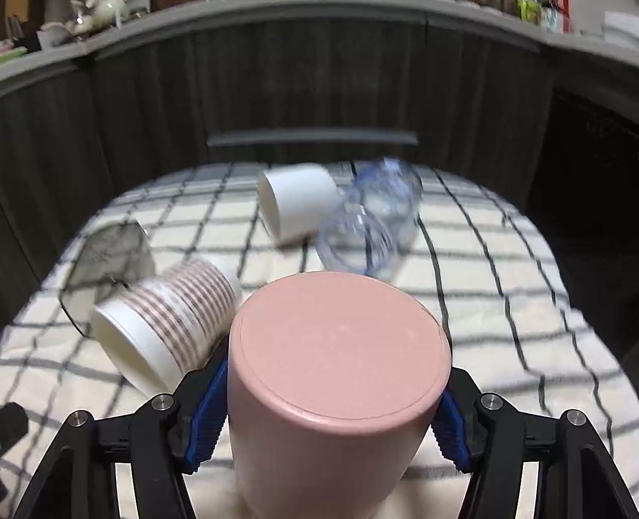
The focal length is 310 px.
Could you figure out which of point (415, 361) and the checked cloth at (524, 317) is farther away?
checked cloth at (524, 317)
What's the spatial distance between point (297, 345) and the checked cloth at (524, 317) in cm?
22.5
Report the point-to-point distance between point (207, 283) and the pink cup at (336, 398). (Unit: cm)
14.6
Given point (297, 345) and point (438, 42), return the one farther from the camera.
point (438, 42)
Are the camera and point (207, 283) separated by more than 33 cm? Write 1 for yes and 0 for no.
0
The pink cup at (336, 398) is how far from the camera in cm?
6.4
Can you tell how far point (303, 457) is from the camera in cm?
6.5
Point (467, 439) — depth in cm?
6.2
